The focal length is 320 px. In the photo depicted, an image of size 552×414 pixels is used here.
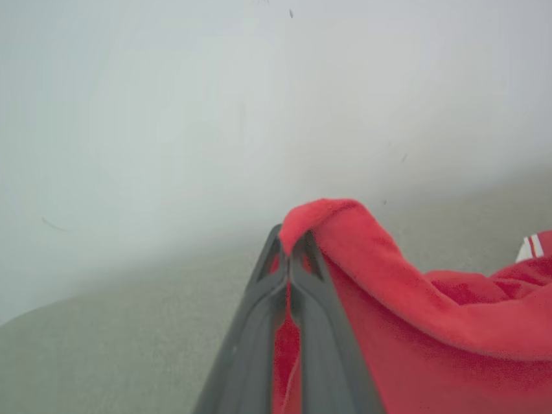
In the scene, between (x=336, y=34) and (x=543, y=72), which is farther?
(x=543, y=72)

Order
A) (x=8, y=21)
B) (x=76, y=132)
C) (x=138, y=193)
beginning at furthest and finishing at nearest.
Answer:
(x=138, y=193) → (x=76, y=132) → (x=8, y=21)

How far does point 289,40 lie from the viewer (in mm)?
381

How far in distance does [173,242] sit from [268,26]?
343mm

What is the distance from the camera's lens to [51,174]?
416mm

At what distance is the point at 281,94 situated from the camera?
1.359ft

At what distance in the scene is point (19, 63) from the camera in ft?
1.12

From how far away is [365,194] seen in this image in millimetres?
533

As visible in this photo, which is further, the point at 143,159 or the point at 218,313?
the point at 143,159

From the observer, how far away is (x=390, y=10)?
0.38 metres

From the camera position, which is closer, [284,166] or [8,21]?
[8,21]

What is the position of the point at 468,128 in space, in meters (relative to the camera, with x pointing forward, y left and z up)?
(0.500, -0.309, 0.126)

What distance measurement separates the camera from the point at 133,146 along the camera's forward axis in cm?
41.6

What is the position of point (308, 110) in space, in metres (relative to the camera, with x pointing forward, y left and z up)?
(0.433, -0.044, 0.132)

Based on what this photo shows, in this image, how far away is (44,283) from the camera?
51.0 centimetres

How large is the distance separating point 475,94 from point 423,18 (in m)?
0.15

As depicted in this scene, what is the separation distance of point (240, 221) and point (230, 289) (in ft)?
0.49

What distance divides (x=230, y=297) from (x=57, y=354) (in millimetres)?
198

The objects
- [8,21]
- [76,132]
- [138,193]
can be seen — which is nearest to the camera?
[8,21]

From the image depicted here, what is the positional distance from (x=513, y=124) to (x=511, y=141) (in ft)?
0.11

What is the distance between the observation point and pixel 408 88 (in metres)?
0.44

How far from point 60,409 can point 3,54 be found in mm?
370

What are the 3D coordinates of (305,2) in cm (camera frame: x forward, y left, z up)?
(36.1, -3.4, 23.8)
